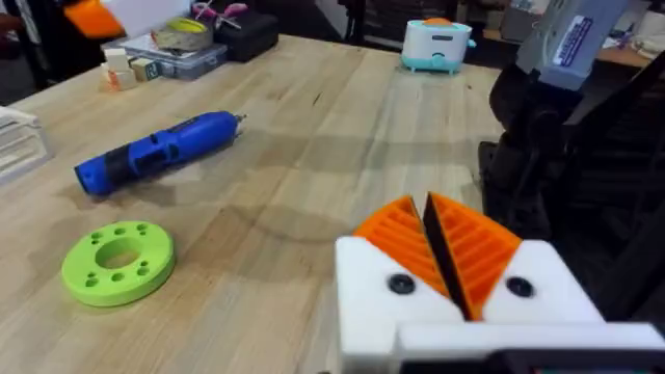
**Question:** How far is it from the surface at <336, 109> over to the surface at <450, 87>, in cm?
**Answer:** 27.2

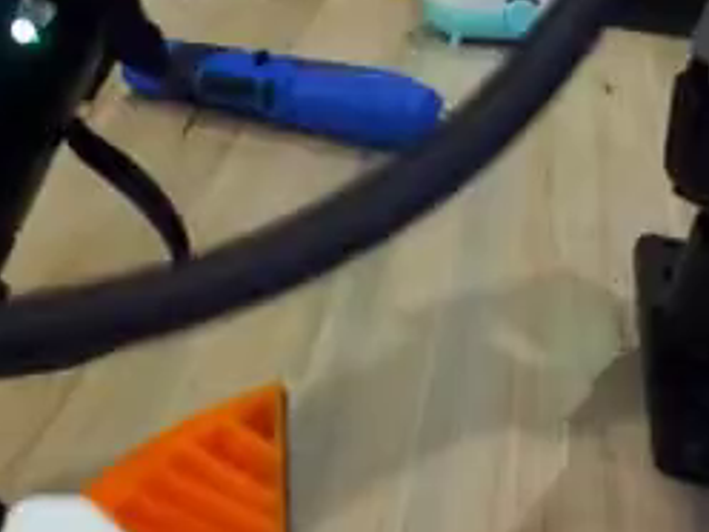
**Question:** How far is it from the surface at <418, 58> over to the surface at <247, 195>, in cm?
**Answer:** 27.5

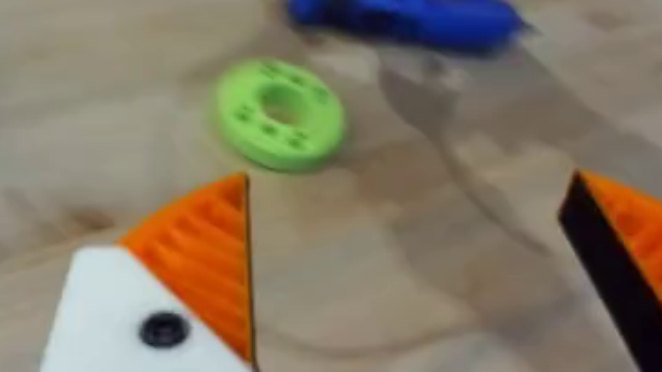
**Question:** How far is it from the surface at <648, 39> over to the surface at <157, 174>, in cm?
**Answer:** 53.9

